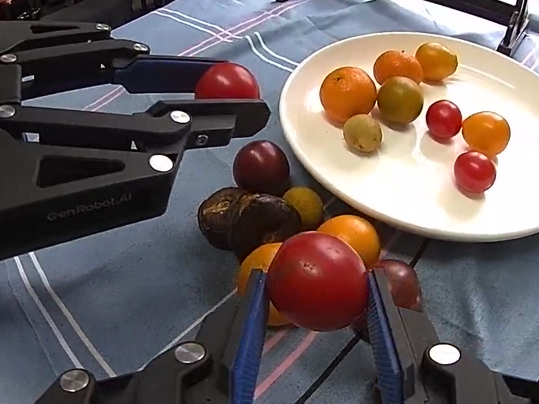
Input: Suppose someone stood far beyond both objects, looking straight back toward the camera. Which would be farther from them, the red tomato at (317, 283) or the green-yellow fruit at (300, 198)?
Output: the red tomato
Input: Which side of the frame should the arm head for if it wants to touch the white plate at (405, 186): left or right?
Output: right
